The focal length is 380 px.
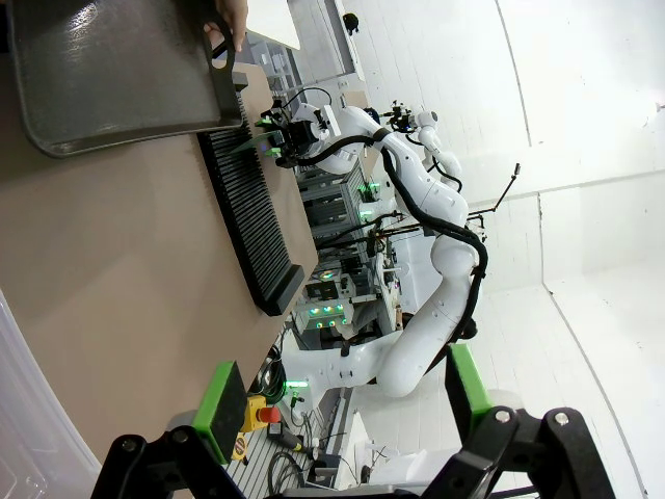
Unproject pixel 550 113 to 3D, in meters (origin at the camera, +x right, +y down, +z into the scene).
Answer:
(2.572, -1.666, 3.715)

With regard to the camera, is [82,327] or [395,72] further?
[395,72]

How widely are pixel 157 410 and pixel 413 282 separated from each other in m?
2.511

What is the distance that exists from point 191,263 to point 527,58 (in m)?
4.453

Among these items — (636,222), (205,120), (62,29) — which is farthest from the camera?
(636,222)

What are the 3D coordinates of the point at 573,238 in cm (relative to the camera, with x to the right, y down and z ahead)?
(320.2, -21.9, 430.4)

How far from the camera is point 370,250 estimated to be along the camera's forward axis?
2670mm

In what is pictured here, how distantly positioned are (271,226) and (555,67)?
4.344 m

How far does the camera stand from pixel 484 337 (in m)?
4.166

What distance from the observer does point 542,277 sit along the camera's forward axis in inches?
182.35

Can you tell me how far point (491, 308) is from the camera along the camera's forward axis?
15.205ft

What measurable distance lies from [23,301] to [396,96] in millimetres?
4355

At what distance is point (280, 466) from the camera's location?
0.930 meters

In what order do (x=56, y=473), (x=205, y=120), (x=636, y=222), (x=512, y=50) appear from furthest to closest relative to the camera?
(x=636, y=222), (x=512, y=50), (x=205, y=120), (x=56, y=473)

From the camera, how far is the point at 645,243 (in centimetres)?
402.7

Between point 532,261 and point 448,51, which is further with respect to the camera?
point 532,261

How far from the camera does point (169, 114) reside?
0.426 m

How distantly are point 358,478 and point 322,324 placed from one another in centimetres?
185.0

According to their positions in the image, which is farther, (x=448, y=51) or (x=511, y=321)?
(x=511, y=321)

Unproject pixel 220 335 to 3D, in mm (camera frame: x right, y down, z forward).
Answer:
(-182, 131, 588)

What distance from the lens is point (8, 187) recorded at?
260mm

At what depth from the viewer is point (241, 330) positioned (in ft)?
2.139

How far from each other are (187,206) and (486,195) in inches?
173.13
